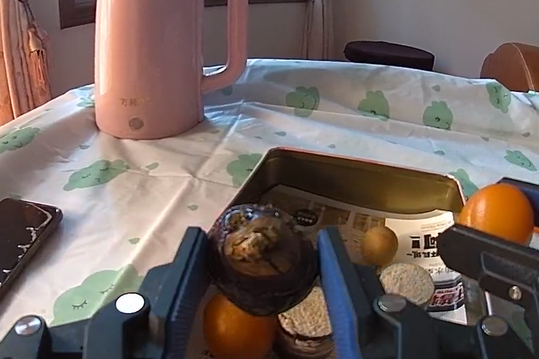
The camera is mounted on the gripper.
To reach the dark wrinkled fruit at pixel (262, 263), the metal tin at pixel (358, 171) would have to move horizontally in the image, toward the left.
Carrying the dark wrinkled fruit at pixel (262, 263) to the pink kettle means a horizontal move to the left in the frame.
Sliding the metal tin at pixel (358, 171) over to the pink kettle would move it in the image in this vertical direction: up.
